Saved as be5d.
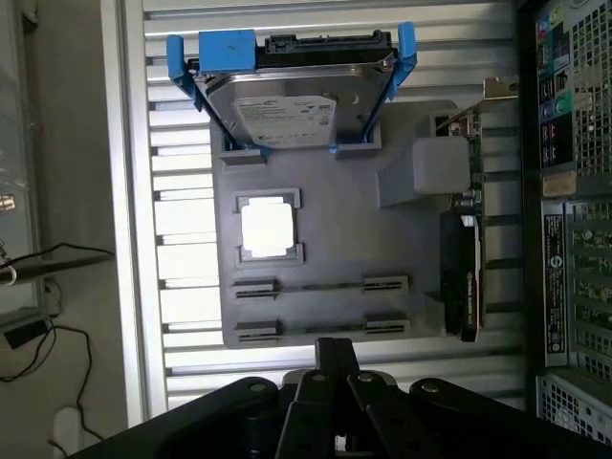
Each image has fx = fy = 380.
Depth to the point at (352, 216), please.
327 mm
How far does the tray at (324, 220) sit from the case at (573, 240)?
208 mm
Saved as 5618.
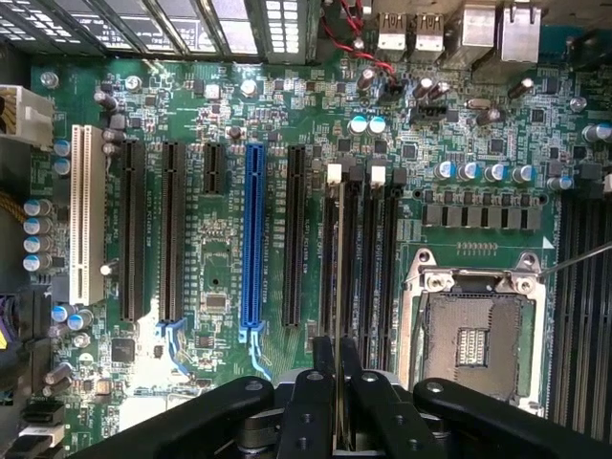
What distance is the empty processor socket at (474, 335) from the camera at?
196 mm
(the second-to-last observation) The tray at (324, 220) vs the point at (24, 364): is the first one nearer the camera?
yep
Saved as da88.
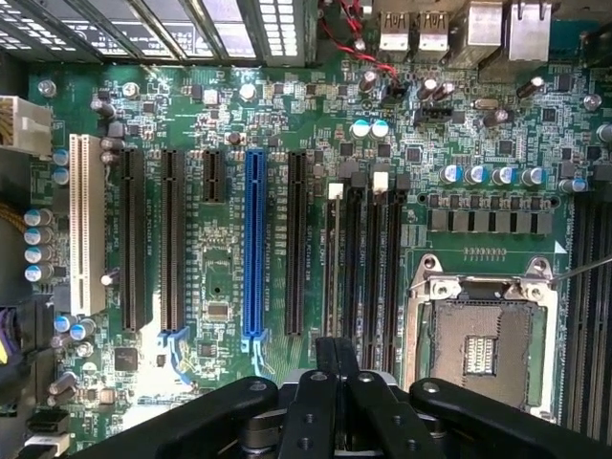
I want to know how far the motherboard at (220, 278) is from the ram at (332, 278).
57 mm
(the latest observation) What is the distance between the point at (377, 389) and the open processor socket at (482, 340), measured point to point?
114 mm
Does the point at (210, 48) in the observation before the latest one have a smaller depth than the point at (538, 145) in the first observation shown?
yep
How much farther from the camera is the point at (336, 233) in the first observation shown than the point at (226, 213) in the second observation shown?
134 mm
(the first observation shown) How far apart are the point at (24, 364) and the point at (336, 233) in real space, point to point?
1370 mm
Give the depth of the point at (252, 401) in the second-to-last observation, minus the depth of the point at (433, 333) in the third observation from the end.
-235 mm
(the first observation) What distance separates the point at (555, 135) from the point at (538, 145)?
20 mm
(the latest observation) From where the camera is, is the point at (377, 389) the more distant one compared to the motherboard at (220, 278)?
nope
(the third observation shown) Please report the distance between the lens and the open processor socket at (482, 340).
190 mm
